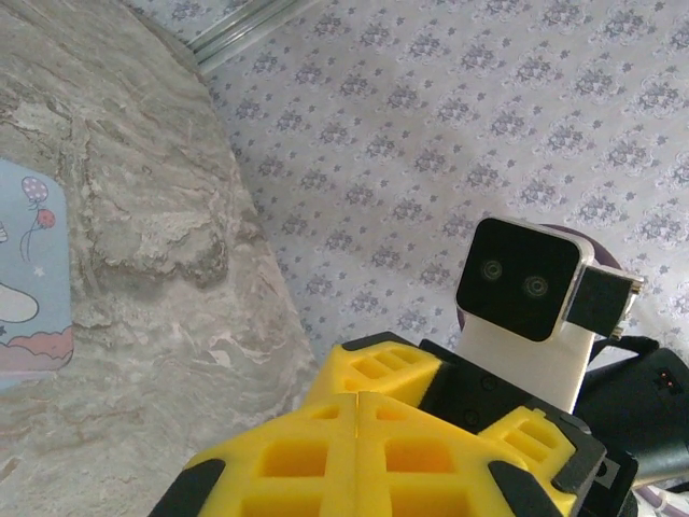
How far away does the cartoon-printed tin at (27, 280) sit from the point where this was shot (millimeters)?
The camera is 234 mm from the cartoon-printed tin at (27, 280).
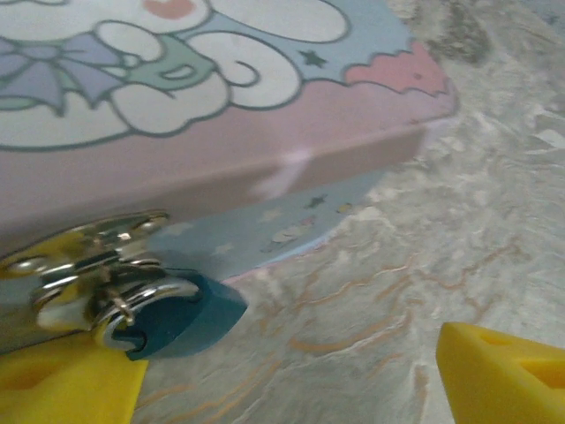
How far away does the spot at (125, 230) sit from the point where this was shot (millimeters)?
The camera is 51 mm from the spot at (125, 230).
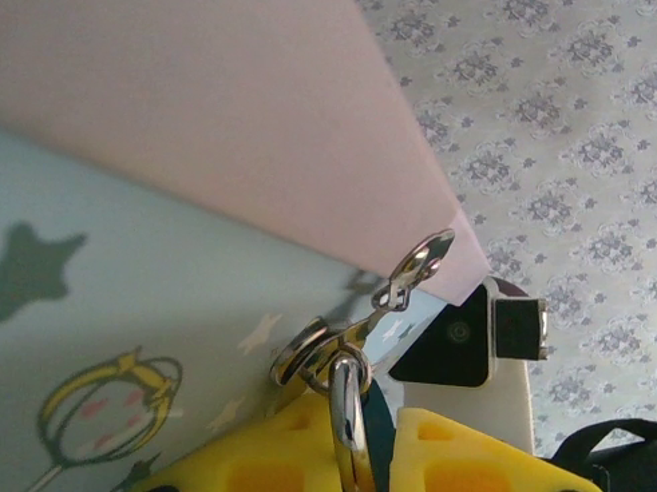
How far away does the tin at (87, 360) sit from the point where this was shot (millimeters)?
The camera is 45 mm from the tin at (87, 360).
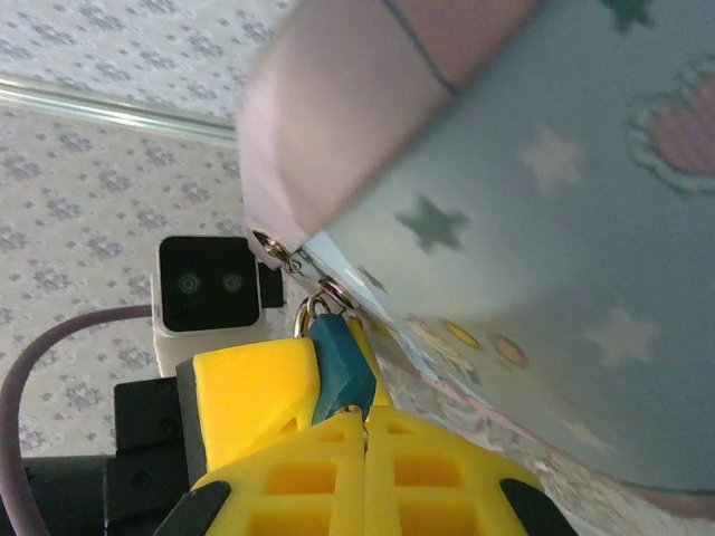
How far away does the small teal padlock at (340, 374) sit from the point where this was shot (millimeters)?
The camera is 99 mm from the small teal padlock at (340, 374).
